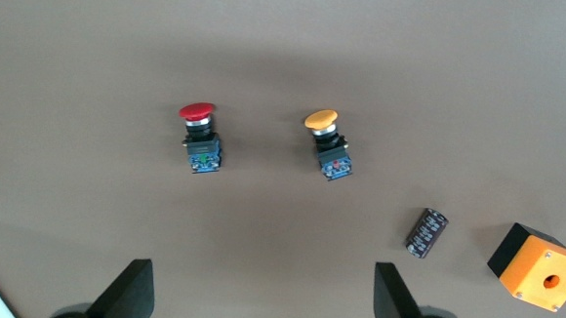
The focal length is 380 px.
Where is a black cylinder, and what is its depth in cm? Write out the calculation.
Position in the image: (425, 232)
Opposite edges: (411, 253), (438, 212)
Span in the image = √((438 − 411)² + (253 − 212)²) = 49 px
Physical span ≈ 6.5 cm
Distance = focal length × physical span / span in the image = 380 × 6.5 / 49 = 50.4 cm
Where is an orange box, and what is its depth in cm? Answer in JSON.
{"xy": [538, 266], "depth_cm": 46.5}
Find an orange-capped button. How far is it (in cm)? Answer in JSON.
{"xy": [327, 143], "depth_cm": 44.3}
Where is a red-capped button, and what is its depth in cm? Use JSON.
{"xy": [200, 138], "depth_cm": 43.8}
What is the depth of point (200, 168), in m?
0.445
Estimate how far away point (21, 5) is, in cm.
40.3
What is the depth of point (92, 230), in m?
0.491
